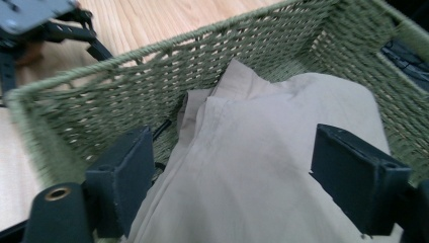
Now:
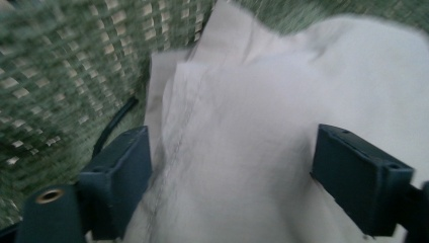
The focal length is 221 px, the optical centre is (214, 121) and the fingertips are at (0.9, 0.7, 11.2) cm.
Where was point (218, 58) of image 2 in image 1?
[230, 95]
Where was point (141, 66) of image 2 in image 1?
[178, 98]
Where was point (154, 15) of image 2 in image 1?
[194, 68]
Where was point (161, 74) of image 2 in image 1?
[194, 103]
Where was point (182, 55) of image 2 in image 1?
[207, 92]
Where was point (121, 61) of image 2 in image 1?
[169, 94]
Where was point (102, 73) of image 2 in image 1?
[157, 101]
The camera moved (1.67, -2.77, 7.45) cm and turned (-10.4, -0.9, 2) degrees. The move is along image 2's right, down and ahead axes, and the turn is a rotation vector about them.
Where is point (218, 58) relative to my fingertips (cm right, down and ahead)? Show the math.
In image 1: (230, 95)
Lens distortion: small
Without the rotation = (230, 95) rotated by (10.4, 0.9, -2) degrees = (233, 52)
Disparity in x = 233 - 218 = 15 px
Pixels from centre = 233 - 214 = 19 px
Depth = (focal length × move right - pixels from centre × move ahead) / disparity = (221 × 1.67 - 19 × 7.45) / 15 = (369.07 - 141.55) / 15 = 227.52 / 15 = 15.2 cm
Right of the camera = (x - centre x) × depth / focal length = (218 - 214) × 15.2 / 221 = 0.3 cm
Down from the camera = (y - centre y) × depth / focal length = (58 - 121) × 15.2 / 221 = -4.3 cm
From the fingertips = (right, down, depth) - fingertips = (0.3, -4.3, 15.2) - (0.9, 0.7, 11.2) = (-0.6, -5.0, 4.0) cm
Between the fingers? no
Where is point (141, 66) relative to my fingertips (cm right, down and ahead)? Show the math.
In image 1: (178, 98)
Lens distortion: small
Without the rotation = (178, 98) rotated by (10.4, 0.9, -2) degrees = (179, 58)
Disparity in x = 179 - 141 = 38 px
Pixels from centre = 179 - 214 = -35 px
Depth = (focal length × move right - pixels from centre × move ahead) / disparity = (221 × 1.67 - (-35) × 7.45) / 38 = (369.07 - (-260.75)) / 38 = 629.82 / 38 = 16.6 cm
Right of the camera = (x - centre x) × depth / focal length = (141 - 214) × 16.6 / 221 = -5.5 cm
Down from the camera = (y - centre y) × depth / focal length = (66 - 121) × 16.6 / 221 = -4.1 cm
From the fingertips = (right, down, depth) - fingertips = (-5.5, -4.1, 16.6) - (0.9, 0.7, 11.2) = (-6.4, -4.8, 5.4) cm
Between the fingers? no
